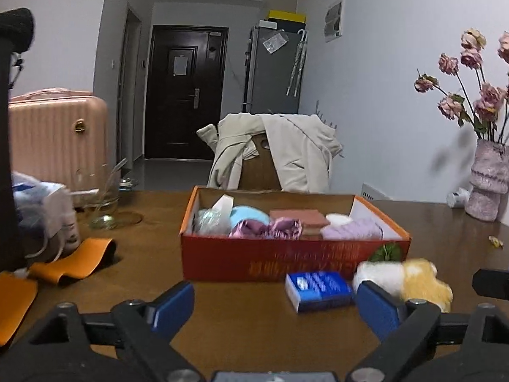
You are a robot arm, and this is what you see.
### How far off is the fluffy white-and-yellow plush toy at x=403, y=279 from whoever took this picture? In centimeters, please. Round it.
About 38 cm.

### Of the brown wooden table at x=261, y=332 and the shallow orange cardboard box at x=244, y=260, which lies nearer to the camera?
The brown wooden table.

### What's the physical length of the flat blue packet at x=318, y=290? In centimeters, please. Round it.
About 8 cm.

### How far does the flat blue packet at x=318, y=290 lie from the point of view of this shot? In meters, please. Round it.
About 0.38 m.

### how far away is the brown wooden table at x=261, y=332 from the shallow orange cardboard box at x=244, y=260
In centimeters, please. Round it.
About 11 cm.

